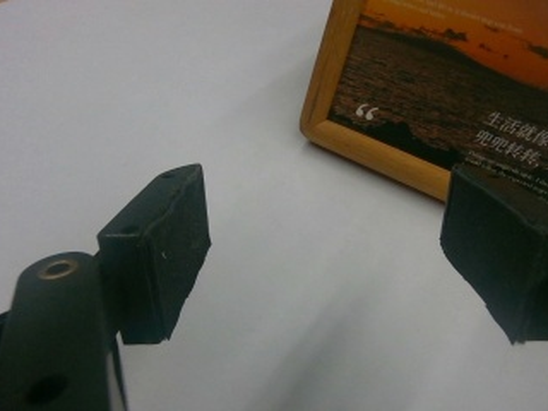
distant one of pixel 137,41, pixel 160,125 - Pixel 137,41
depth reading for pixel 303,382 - 14 centimetres
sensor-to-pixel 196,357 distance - 14 centimetres
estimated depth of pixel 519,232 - 7 centimetres
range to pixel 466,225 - 9 centimetres
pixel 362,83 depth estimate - 18 centimetres
